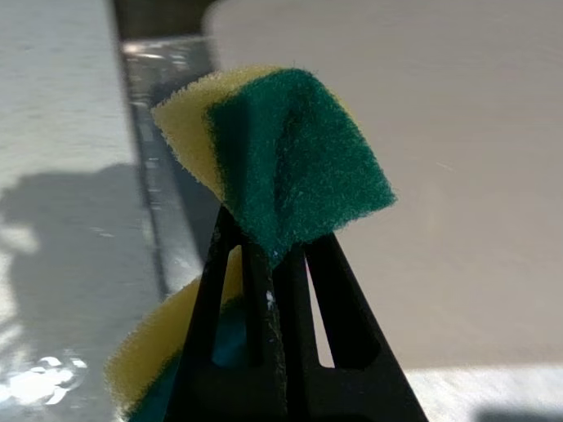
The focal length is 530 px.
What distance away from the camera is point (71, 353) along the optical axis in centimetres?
37.8

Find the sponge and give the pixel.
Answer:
[287,153]

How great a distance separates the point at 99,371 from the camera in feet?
1.250

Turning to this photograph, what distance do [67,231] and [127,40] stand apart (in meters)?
0.173

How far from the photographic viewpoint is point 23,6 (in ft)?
1.360

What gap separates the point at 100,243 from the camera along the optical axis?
39.9 cm

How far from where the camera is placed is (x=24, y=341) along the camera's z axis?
0.369 meters

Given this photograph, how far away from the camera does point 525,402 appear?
0.478m

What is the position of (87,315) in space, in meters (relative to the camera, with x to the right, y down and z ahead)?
(-0.148, 0.079, 0.386)

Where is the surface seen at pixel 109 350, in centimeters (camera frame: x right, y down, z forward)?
(-13.1, 10.6, 38.6)

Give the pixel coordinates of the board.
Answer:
(516, 170)

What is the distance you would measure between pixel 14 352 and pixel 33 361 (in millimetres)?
16

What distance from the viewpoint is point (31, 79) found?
40.5cm

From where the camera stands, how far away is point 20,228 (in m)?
0.382

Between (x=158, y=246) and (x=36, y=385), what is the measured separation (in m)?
0.138

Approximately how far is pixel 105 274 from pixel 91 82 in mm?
159
